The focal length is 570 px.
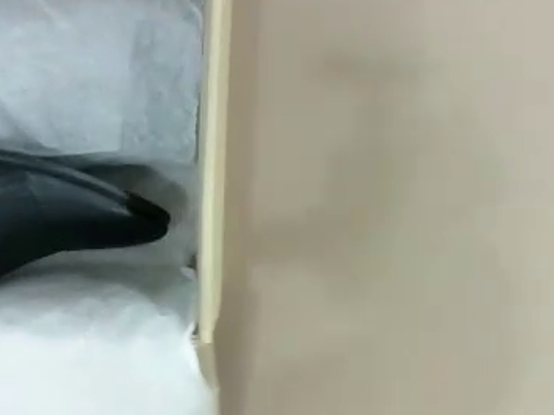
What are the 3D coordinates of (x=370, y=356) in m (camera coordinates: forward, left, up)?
(0.428, -0.073, -0.115)

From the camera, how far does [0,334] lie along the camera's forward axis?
0.951ft

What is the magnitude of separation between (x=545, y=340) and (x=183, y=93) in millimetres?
350

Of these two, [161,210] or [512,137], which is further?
[512,137]

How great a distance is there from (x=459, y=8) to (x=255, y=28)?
153 millimetres

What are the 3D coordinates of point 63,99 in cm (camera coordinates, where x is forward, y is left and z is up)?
(31.0, 12.3, 6.4)

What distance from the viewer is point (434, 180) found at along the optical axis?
413 mm

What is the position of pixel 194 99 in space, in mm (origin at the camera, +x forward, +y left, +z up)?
(327, 48, 64)

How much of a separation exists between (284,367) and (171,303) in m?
0.15

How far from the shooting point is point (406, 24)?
39.8 cm

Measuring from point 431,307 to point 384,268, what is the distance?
51 mm

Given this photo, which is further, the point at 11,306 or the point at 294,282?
the point at 294,282

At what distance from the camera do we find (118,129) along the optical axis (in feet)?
1.05

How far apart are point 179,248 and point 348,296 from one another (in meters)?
0.13

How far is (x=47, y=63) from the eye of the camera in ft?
1.00

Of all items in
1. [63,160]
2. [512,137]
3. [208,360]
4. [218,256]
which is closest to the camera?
[208,360]

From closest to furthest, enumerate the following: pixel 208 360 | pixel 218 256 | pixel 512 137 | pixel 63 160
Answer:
pixel 208 360 < pixel 63 160 < pixel 218 256 < pixel 512 137

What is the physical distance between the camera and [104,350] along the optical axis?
11.62 inches

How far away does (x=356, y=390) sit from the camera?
1.415 ft

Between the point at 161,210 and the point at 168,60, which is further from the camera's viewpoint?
the point at 161,210

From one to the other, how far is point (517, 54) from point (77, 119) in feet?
1.05

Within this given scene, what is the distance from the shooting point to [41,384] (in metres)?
0.31

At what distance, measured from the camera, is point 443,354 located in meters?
0.43
